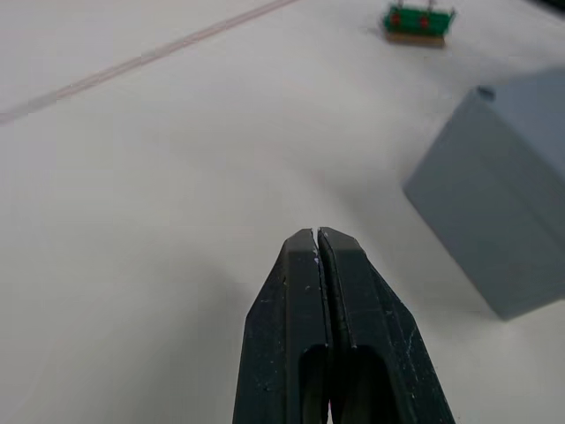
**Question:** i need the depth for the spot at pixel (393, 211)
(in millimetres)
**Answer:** 168 millimetres

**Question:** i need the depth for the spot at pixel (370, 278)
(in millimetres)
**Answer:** 69 millimetres

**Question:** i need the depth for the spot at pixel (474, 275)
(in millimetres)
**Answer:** 144 millimetres

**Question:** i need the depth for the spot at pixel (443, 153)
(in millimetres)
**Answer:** 144 millimetres

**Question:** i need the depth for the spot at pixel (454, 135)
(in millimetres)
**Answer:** 137 millimetres

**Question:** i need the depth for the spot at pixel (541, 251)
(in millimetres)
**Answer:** 118 millimetres

